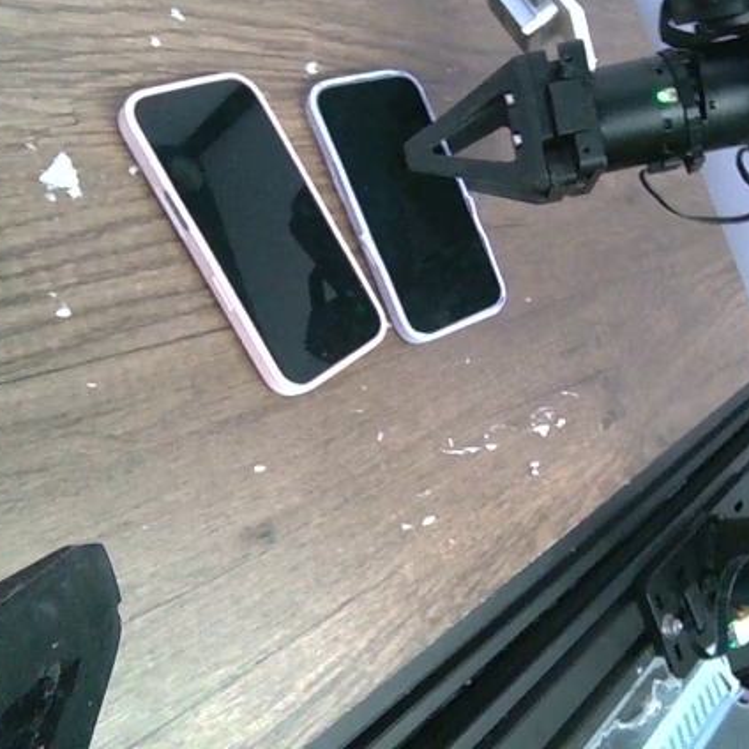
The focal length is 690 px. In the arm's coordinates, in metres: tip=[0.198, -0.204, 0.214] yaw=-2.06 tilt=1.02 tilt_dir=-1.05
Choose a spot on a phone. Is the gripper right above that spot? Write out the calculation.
Phone: at (216, 156)
Spot straight below the gripper: (55, 598)
Offset right in the image ≈ 0.032 m
Offset up in the image ≈ 0.191 m
Image right, in the arm's axes = (cos(yaw), sin(yaw)) = (cos(-2.06), sin(-2.06)) = (-0.470, -0.883)
Image up, in the arm's axes = (-sin(yaw), cos(yaw)) = (0.883, -0.470)
Move = offset right × image right + offset up × image up = 0.032 × (-0.470, -0.883) + 0.191 × (0.883, -0.470) = (0.154, -0.118) m
New position = tip + move = (0.198, -0.204) + (0.154, -0.118) = (0.352, -0.322) m
Distance to move = √(0.154² + (-0.118)²) = 0.194 m
Lined up (within 0.02 m)? 0.194 ≥ 0.02, so no
